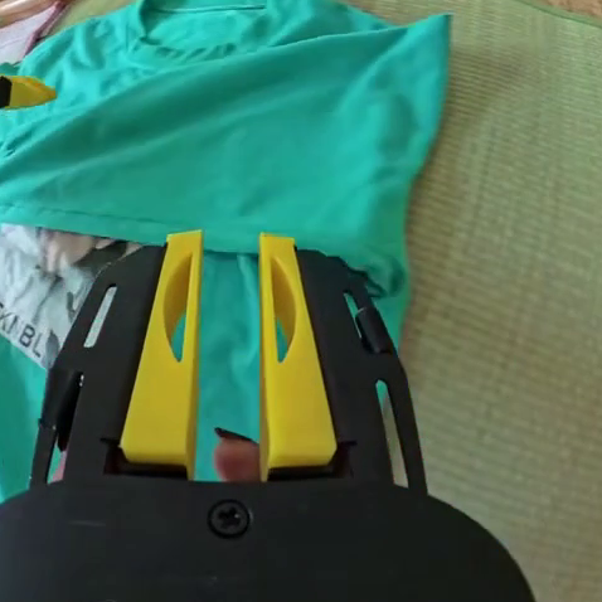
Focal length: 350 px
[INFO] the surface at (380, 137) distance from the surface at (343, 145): 32 millimeters
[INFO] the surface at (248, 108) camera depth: 305 millimeters
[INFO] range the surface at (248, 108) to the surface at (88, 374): 311 millimeters
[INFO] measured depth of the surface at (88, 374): 68 millimeters
